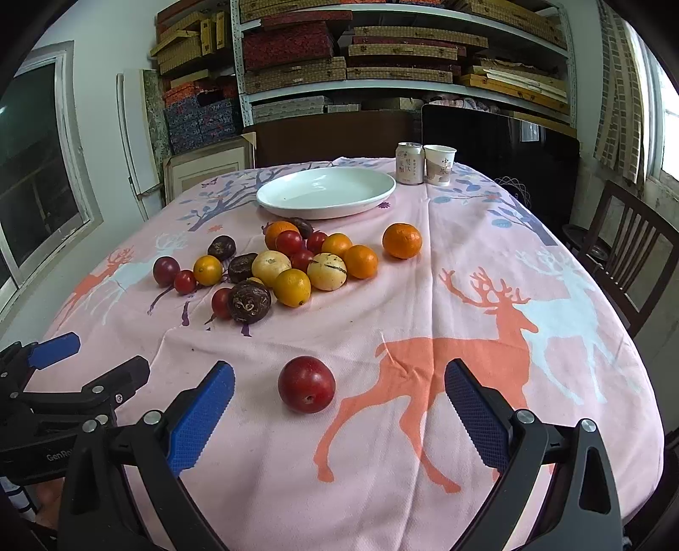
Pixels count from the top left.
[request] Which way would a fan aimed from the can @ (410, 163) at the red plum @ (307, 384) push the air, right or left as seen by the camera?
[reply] left
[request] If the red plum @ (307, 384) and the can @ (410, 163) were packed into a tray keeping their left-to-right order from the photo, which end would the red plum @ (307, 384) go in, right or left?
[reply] left
